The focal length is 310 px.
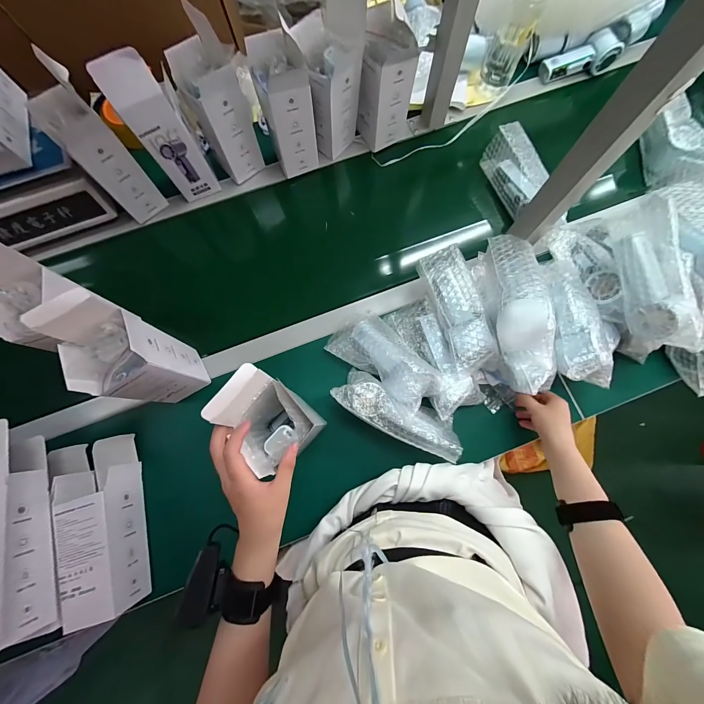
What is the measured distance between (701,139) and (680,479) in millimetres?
1237

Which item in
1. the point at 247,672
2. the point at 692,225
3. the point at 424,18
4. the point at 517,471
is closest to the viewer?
the point at 247,672

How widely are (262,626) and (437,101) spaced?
85.9cm

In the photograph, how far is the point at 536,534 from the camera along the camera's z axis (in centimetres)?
36.9

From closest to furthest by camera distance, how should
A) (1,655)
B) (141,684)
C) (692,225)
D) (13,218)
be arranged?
(1,655) < (692,225) < (13,218) < (141,684)

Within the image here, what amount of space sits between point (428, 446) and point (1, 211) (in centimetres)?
81.7

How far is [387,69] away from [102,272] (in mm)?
776

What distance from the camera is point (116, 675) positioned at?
1289mm

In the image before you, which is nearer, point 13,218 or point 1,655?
point 1,655

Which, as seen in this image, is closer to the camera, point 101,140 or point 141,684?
point 101,140

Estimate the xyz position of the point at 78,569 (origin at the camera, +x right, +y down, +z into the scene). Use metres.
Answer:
(-0.370, 0.294, 0.422)

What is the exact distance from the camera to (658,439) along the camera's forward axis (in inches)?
48.27

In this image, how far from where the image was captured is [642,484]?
1280 mm

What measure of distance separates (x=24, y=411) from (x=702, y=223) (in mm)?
1690

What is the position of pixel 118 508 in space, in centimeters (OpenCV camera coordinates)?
(-34.0, 22.7, 45.3)

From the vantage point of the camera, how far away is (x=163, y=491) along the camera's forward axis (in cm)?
53.6

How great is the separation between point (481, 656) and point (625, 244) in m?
0.521

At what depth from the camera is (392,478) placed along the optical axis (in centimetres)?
44.7

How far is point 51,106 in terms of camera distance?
0.445 metres

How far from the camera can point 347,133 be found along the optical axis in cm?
61.8

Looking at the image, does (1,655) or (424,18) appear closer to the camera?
(1,655)

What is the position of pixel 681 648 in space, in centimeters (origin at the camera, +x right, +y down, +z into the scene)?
(21.1, 19.0, 20.0)

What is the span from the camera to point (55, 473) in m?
0.482
